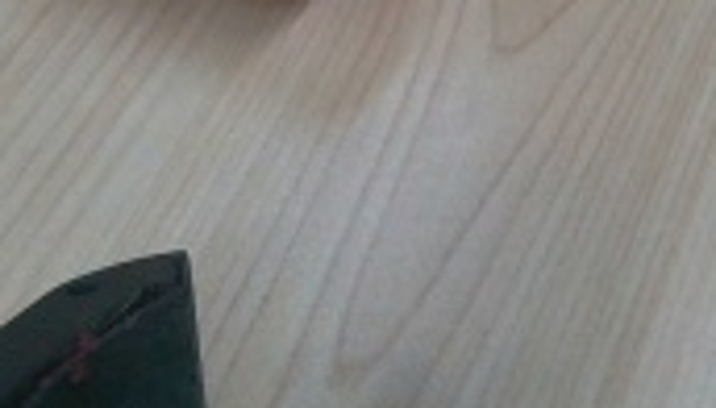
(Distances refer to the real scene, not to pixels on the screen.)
* **Euclidean the point at 39,89–the point at 372,168:** 2 inches.
* **depth of the point at 493,339:** 5 inches.
* **the point at 597,355 camera distance:** 5 inches.
